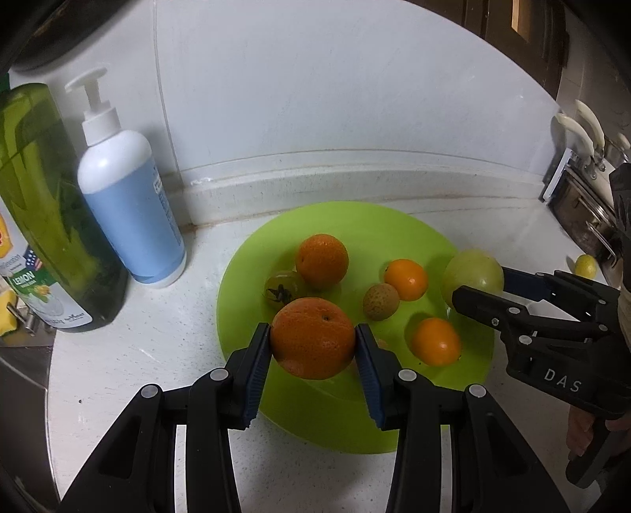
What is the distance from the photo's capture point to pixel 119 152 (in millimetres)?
101

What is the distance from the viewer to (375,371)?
0.08m

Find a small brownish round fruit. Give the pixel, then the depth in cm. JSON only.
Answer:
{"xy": [381, 302], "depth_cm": 16.2}

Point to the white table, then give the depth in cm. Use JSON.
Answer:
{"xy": [150, 347], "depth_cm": 15.3}

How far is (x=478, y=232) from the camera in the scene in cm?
26.5

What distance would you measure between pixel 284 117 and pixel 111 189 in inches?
6.35

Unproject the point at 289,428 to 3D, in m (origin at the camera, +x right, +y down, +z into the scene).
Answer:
(-0.013, 0.089, 0.113)

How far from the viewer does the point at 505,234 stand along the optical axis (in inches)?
10.67

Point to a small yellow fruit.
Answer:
(585,265)

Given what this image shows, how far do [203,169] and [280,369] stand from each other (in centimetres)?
19.7

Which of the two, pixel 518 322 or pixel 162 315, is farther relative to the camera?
pixel 162 315

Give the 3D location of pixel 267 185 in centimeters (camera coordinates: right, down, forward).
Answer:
(-4.6, -8.3, 23.2)

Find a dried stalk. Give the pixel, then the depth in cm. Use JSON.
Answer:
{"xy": [282, 288], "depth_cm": 16.1}

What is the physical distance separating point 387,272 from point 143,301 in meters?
0.21

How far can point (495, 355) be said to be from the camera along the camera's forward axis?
0.16 metres

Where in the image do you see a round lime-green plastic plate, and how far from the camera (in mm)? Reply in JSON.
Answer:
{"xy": [355, 426], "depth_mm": 118}

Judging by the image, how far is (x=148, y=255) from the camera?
0.16 meters

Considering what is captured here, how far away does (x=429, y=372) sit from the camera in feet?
0.48

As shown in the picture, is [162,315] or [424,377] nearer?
[424,377]

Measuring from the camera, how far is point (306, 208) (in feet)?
0.76

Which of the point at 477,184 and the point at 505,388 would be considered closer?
the point at 505,388

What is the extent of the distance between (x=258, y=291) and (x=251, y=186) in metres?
0.11

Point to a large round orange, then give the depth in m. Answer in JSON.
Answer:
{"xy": [314, 337], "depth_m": 0.100}
